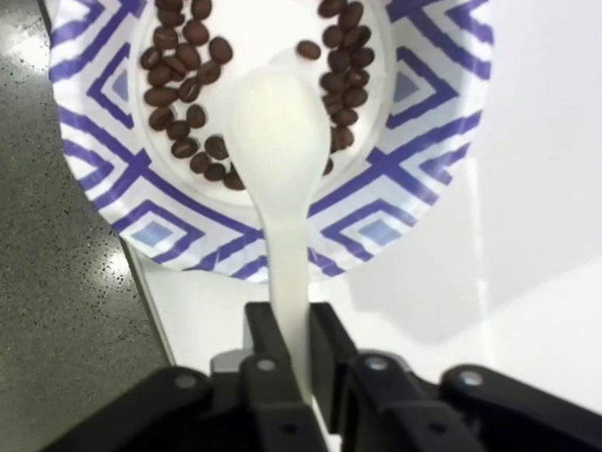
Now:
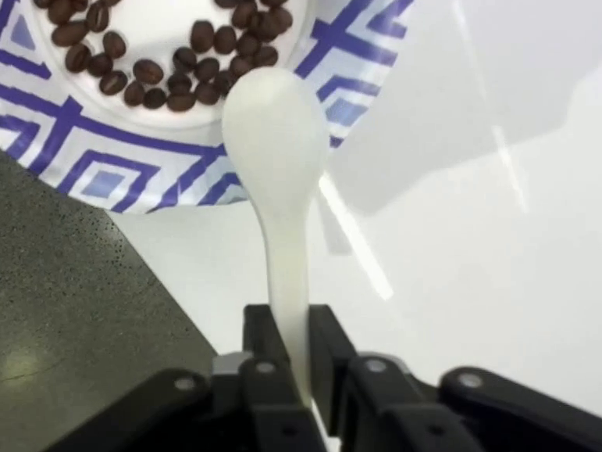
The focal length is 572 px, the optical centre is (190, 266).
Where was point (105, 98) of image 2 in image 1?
[172, 159]
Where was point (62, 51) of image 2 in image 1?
[150, 109]
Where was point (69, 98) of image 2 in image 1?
[142, 150]
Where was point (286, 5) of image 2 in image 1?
[351, 127]
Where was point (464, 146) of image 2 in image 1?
[470, 293]
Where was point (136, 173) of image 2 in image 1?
[183, 232]
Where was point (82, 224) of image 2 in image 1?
[74, 262]
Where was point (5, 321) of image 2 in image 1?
out of view
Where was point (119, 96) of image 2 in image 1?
[185, 161]
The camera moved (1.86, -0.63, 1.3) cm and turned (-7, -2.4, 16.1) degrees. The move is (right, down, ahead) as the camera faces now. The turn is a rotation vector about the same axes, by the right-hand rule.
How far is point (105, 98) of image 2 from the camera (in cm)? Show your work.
Same point in image 1: (172, 159)
Lens distortion: small
Corrected for the turn = (172, 159) rotated by (7, 2.4, -16.1) degrees = (156, 92)
Disparity in x = 156 - 105 = 51 px
Pixels from centre = 156 - 190 = -34 px
Depth = (focal length * move right - pixels from centre * move ahead) / disparity = (572 * 1.86 - (-34) * 1.3) / 51 = (1063.92 - (-44.2)) / 51 = 1108.12 / 51 = 21.7 cm
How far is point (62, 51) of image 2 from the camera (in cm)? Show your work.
Same point in image 1: (150, 109)
Lens distortion: small
Corrected for the turn = (150, 109) rotated by (7, 2.4, -16.1) degrees = (119, 47)
Disparity in x = 119 - 62 = 57 px
Pixels from centre = 119 - 190 = -71 px
Depth = (focal length * move right - pixels from centre * move ahead) / disparity = (572 * 1.86 - (-71) * 1.3) / 57 = (1063.92 - (-92.3)) / 57 = 1156.22 / 57 = 20.3 cm
